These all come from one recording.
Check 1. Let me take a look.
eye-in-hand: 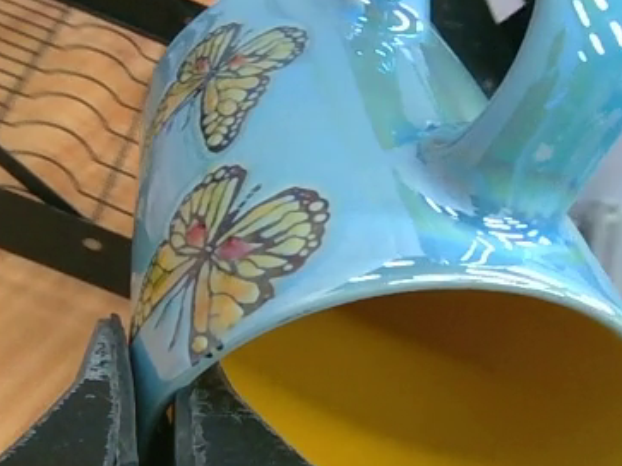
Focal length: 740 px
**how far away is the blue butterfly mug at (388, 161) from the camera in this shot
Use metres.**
0.112 meters

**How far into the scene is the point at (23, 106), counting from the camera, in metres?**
0.540 meters

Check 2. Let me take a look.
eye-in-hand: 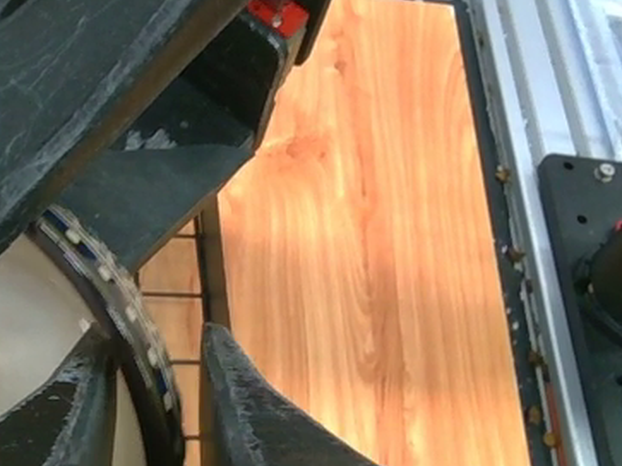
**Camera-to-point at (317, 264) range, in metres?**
0.409 meters

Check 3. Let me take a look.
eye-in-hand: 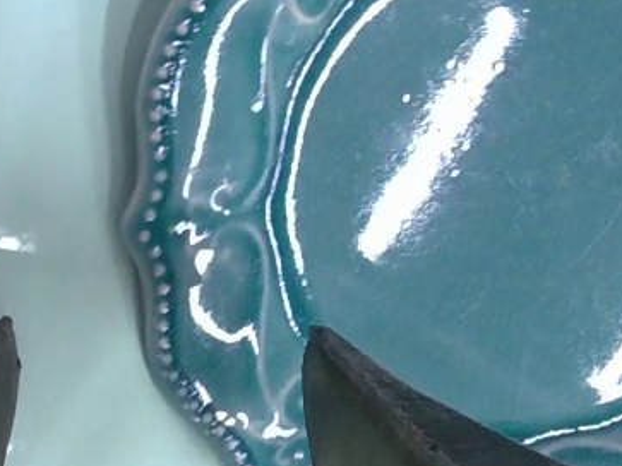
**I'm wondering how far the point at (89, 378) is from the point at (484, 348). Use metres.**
0.097 meters

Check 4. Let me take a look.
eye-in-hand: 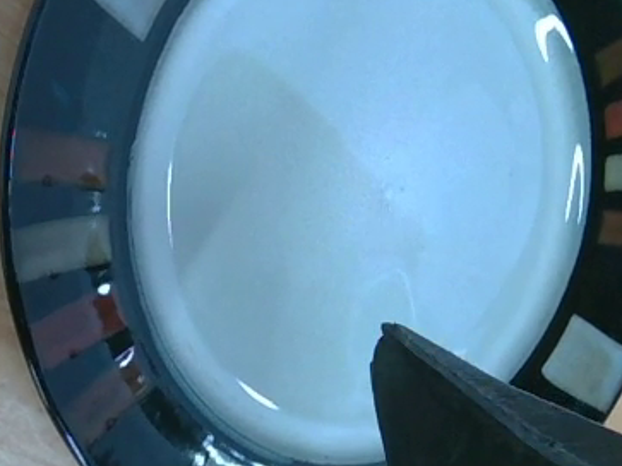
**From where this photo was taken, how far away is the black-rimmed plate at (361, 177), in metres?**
0.216 meters

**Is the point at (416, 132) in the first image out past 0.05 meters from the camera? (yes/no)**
Yes

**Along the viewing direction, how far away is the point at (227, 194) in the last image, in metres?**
0.192 meters

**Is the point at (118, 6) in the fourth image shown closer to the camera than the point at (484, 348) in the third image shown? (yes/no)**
Yes

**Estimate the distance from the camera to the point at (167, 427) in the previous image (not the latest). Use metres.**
0.167 meters

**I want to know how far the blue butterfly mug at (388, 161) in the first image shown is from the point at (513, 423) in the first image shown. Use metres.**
0.065 meters

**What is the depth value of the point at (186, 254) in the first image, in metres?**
0.113 meters

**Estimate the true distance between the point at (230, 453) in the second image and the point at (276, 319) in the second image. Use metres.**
0.294 meters

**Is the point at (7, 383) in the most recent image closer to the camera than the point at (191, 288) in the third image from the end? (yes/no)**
Yes

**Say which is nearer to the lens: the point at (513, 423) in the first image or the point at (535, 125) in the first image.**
The point at (535, 125) in the first image

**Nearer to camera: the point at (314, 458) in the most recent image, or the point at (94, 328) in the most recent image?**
The point at (94, 328) in the most recent image

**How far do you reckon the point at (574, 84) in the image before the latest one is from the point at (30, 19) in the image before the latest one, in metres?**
0.123 meters

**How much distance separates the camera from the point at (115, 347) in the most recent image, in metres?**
0.169 meters

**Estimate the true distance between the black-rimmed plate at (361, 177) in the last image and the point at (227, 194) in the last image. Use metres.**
0.043 meters

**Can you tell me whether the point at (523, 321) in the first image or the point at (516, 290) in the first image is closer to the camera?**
The point at (516, 290) in the first image

